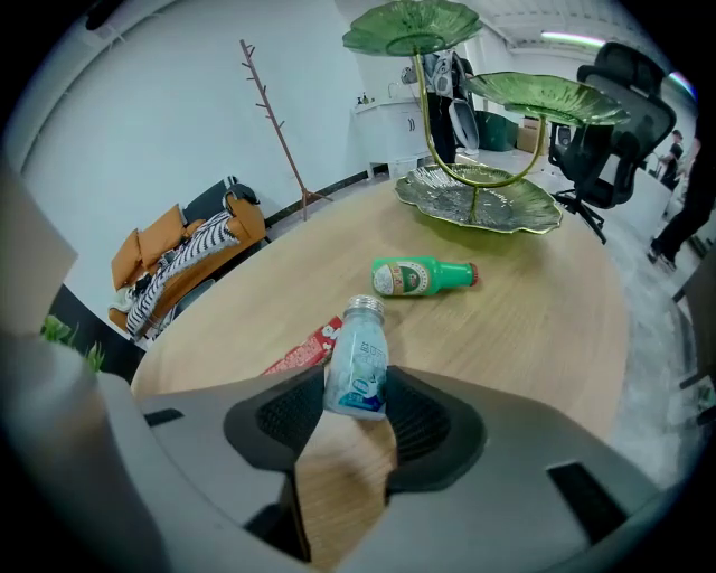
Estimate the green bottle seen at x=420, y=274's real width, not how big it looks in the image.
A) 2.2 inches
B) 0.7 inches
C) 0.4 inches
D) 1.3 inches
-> D
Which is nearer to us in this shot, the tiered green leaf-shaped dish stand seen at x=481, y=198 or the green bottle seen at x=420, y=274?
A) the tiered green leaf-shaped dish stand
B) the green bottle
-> B
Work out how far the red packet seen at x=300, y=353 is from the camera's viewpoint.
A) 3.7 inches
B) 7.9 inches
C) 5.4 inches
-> C
